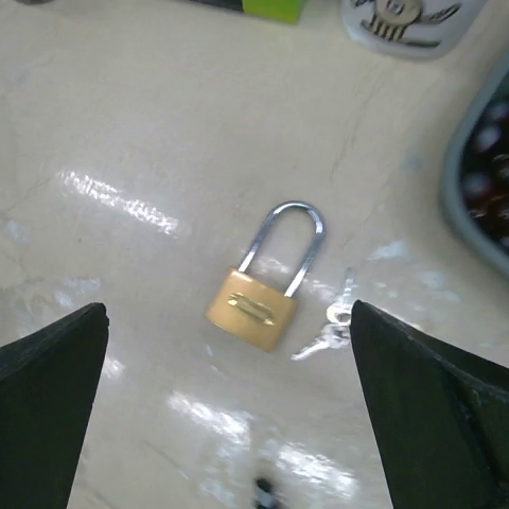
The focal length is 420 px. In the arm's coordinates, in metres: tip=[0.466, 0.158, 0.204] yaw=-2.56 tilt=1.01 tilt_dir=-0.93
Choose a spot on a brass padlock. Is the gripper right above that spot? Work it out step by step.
Brass padlock: at (248, 308)
Where the gripper would land: (251, 314)
Error right in the image ≈ -0.002 m
Error up in the image ≈ 0.005 m
Image right, in the arm's axes = (cos(yaw), sin(yaw)) = (cos(-2.56), sin(-2.56)) = (-0.836, -0.549)
Image up, in the arm's axes = (-sin(yaw), cos(yaw)) = (0.549, -0.836)
Move = error right * image right + error up * image up = -0.002 * (-0.836, -0.549) + 0.005 * (0.549, -0.836) = (0.004, -0.003) m
Goal = tip + move = (0.466, 0.158) + (0.004, -0.003) = (0.470, 0.155) m
Length of the move = sqrt(0.004^2 + (-0.003)^2) = 0.005 m
Lined up (within 0.02 m)? 0.005 < 0.02, so yes
